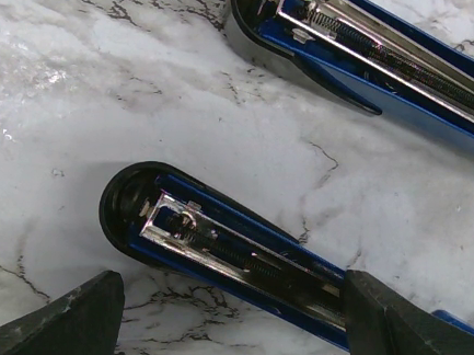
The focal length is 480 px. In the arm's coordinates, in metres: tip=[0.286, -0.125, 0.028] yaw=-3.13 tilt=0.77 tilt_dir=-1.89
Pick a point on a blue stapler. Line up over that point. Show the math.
Blue stapler: at (302, 26)
Going straight down, the gripper lands at: (234, 281)
Gap right in the picture ≈ 0.016 m
Gap up in the picture ≈ 0.074 m
Picture right, in the arm's axes = (cos(yaw), sin(yaw)) = (cos(-3.13), sin(-3.13)) = (-1.000, -0.012)
Picture up, in the arm's axes = (-sin(yaw), cos(yaw)) = (0.012, -1.000)
Move = gap right × picture right + gap up × picture up = 0.016 × (-1.000, -0.012) + 0.074 × (0.012, -1.000) = (-0.015, -0.074) m
Target = tip + move = (0.286, -0.125) + (-0.015, -0.074) = (0.271, -0.199) m
Distance to move = √((-0.015)² + (-0.074)²) = 0.076 m
Lined up already (within 0.02 m)? 0.076 ≥ 0.02, so no
